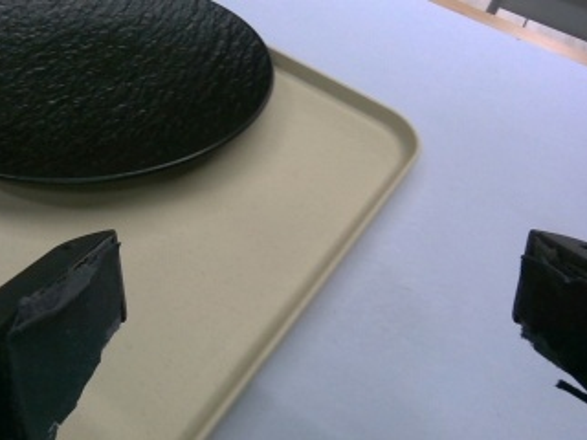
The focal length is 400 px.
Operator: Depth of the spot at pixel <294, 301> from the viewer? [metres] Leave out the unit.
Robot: 0.179
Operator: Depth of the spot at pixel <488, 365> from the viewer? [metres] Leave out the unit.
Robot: 0.176
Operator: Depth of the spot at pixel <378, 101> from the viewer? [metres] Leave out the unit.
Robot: 0.269
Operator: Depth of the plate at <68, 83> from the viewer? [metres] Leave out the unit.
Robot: 0.234
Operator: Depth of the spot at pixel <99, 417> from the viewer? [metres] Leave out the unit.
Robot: 0.139
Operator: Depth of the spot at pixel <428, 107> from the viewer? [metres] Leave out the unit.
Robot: 0.297
